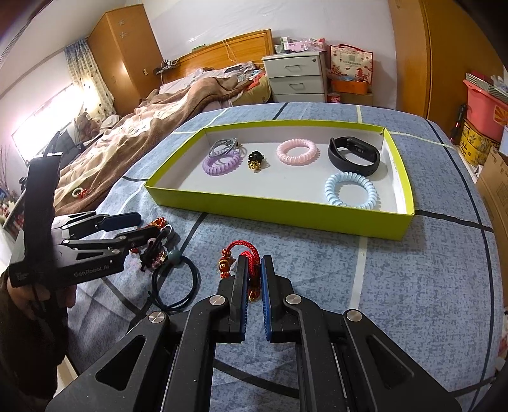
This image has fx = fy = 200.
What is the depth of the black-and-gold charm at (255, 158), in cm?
24.0
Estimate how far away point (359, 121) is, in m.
0.27
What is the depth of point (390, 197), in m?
0.15
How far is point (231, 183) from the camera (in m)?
0.22
